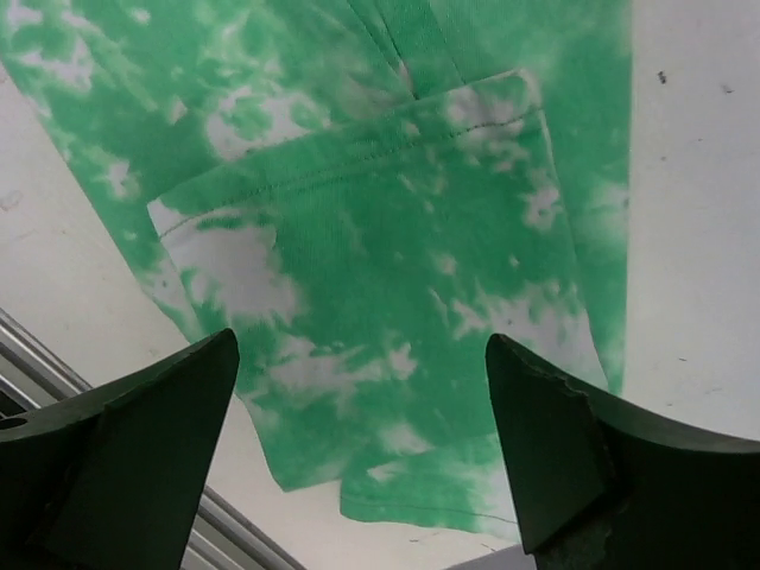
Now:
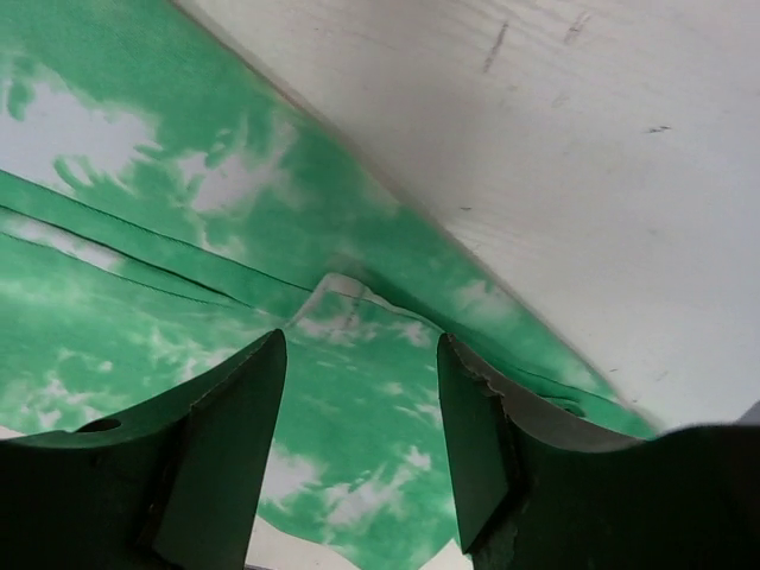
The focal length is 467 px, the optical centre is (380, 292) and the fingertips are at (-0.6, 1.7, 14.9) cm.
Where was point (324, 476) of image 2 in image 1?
[298, 320]
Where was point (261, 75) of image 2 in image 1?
out of view
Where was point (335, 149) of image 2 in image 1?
out of view
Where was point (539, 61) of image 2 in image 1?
out of view
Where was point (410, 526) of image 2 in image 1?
[343, 431]
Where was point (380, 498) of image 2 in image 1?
[333, 382]
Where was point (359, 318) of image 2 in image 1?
[518, 130]
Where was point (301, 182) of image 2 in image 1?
out of view
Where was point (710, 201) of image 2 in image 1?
out of view
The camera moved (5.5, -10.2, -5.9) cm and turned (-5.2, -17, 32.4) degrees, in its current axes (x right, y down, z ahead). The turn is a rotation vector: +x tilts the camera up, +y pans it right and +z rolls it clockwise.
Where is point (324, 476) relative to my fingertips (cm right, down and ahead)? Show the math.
Same point in image 1: (298, 320)
Lens distortion: small
Without the rotation = (298, 320) rotated by (5.2, 17, -32.4) degrees = (446, 280)
Disparity in y = 280 - 476 = -196 px
Pixels from centre = 280 - 292 = -12 px
Depth = (focal length · move down - pixels from centre · move ahead) / disparity = (467 · (-10.2) - (-12) · (-5.9)) / (-196) = (-4763.4 - 70.8) / (-196) = -4834.2 / (-196) = 24.7 cm
Right of the camera = (x - centre x) · depth / focal length = (324 - 380) · 24.7 / 467 = -3.0 cm
Down from the camera = (y - centre y) · depth / focal length = (476 - 292) · 24.7 / 467 = 9.7 cm
Offset = (right, down, depth) - fingertips = (-3.0, 9.7, 24.7) - (-0.6, 1.7, 14.9) = (-2.4, 8.0, 9.8) cm
If I closed now, would that point be between the fingertips? no
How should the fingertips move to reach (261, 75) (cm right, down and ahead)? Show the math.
Same point in image 1: out of view, so can't triangulate
Depth by eye ≈ 15.3 cm
Right of the camera = (x - centre x) · depth / focal length = (261 - 380) · 15.3 / 467 = -3.9 cm
Down from the camera = (y - centre y) · depth / focal length = (75 - 292) · 15.3 / 467 = -7.1 cm
Offset = (right, down, depth) - fingertips = (-3.9, -7.1, 15.3) - (-0.6, 1.7, 14.9) = (-3.3, -8.8, 0.4) cm
If I closed now, would that point be between the fingertips? no
